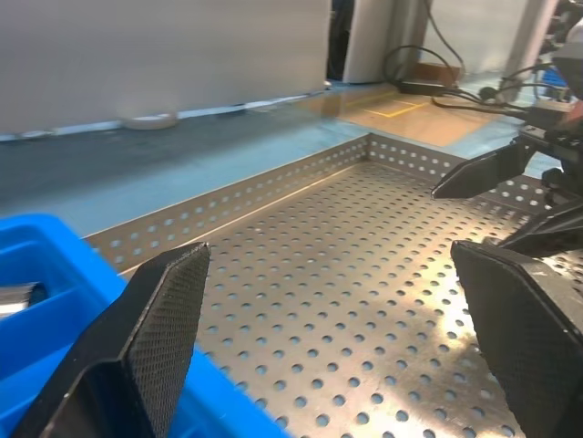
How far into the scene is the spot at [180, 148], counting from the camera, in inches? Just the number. 19.9
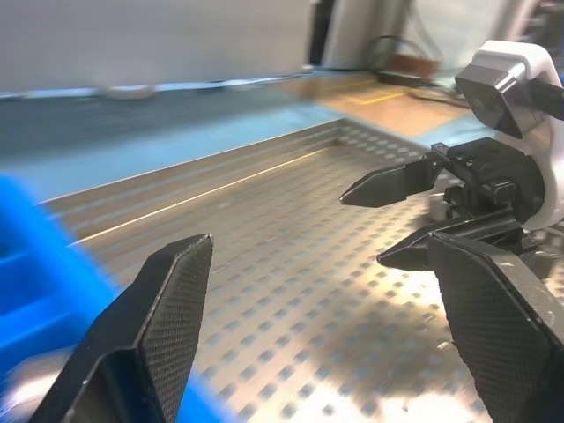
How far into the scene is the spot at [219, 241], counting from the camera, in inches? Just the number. 11.2
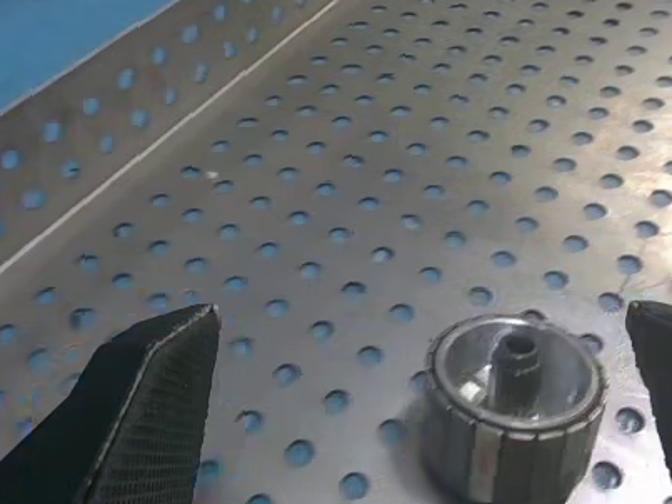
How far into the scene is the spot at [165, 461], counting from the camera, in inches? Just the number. 3.1
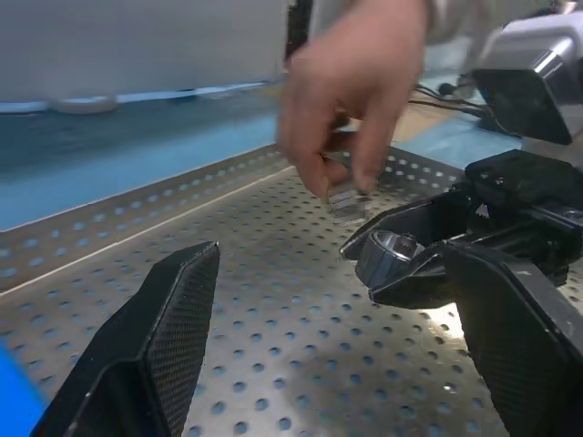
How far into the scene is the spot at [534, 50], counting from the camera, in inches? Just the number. 5.9
